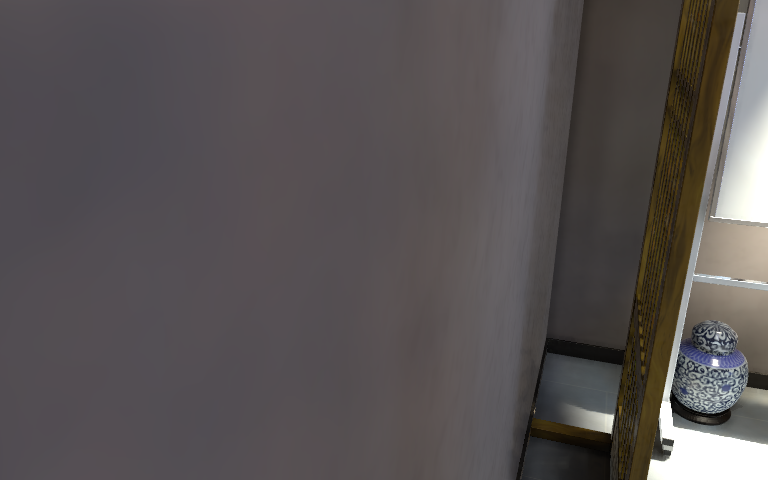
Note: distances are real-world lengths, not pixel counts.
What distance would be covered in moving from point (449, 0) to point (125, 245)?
0.379 meters

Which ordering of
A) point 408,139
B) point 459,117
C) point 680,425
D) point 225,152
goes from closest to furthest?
1. point 225,152
2. point 408,139
3. point 459,117
4. point 680,425

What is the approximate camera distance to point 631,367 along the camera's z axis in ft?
6.442

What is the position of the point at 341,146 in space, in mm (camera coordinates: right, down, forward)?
(-21, -46, 320)

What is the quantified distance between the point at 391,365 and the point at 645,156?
2289 millimetres

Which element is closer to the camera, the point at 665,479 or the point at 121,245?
the point at 121,245

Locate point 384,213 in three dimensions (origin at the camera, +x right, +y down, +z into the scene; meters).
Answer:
(0.000, -0.016, 0.400)

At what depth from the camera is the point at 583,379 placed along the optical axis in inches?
105.83

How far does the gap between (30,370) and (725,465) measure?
251.6cm

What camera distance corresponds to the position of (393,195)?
1.357 feet

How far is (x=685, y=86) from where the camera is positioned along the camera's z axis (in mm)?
1527

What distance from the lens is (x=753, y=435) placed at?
2358 millimetres

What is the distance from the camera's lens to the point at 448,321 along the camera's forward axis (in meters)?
0.643

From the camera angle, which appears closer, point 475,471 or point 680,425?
point 475,471

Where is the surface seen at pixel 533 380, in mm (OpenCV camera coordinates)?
(534, 502, 2309)

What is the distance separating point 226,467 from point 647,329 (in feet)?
5.313

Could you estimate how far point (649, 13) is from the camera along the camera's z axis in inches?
90.95

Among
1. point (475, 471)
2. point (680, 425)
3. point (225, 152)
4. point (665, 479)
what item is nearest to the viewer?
point (225, 152)

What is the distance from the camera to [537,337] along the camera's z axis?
2.209 meters

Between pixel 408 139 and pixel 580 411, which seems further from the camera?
pixel 580 411

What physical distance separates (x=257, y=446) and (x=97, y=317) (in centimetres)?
12.3

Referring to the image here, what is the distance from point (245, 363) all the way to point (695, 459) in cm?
238.9

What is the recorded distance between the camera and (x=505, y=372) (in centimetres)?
127.5
